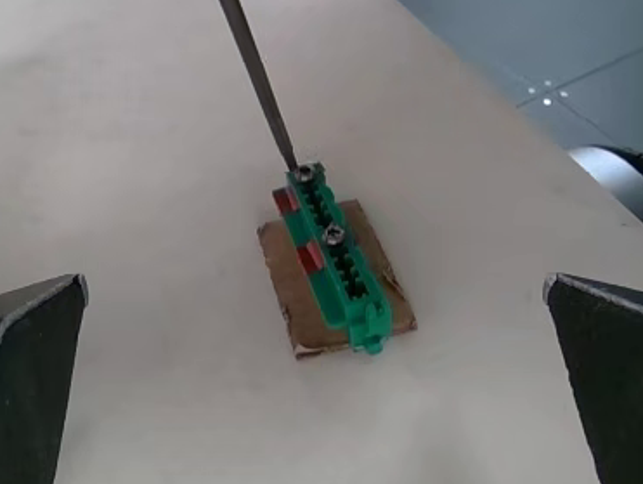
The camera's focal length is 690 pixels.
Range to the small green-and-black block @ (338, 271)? 0.146 metres
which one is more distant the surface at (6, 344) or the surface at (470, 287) The surface at (470, 287)
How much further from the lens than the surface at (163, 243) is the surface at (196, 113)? 0.033 metres
